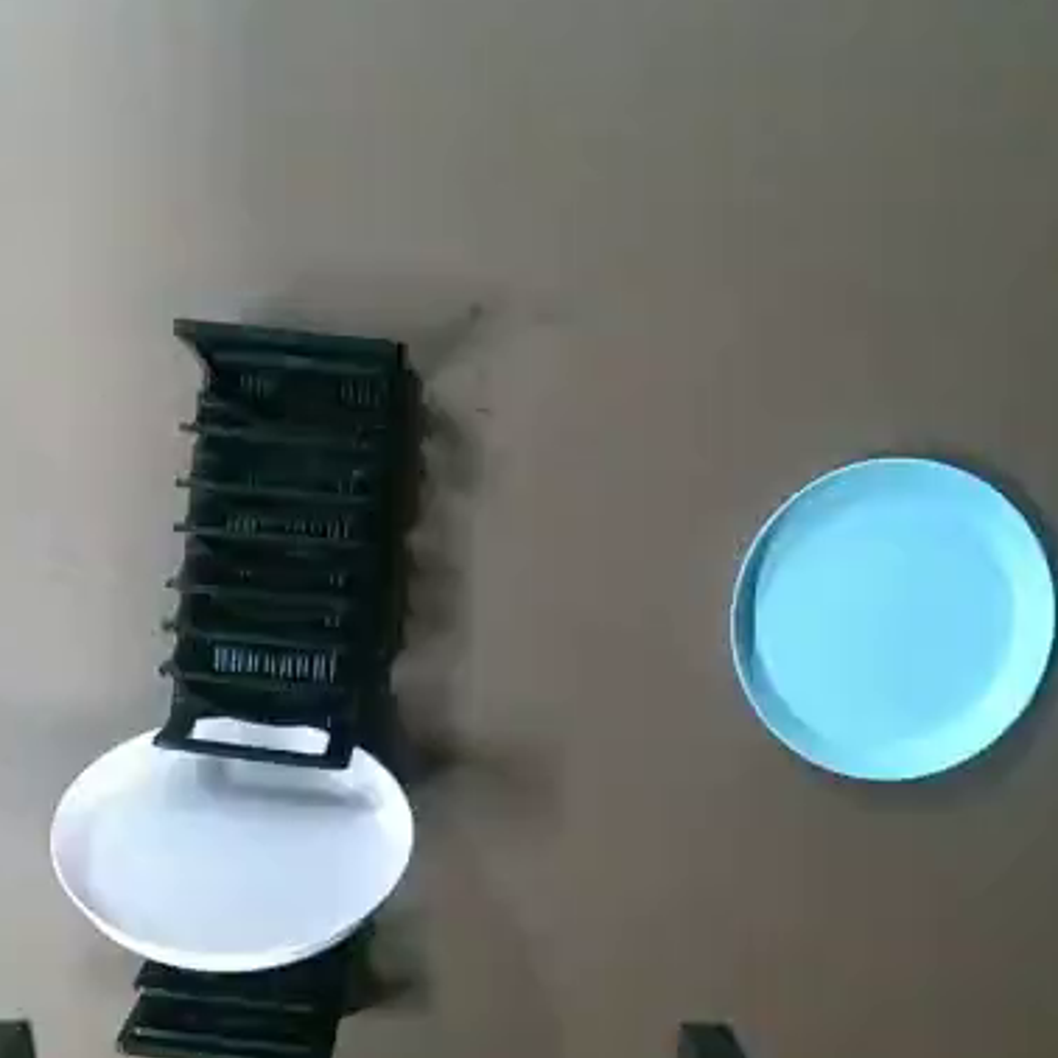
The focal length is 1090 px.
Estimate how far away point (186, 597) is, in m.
0.60
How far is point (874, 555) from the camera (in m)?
0.63
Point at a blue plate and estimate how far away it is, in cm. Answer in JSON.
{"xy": [897, 591], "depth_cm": 62.8}
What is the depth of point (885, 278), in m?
0.61
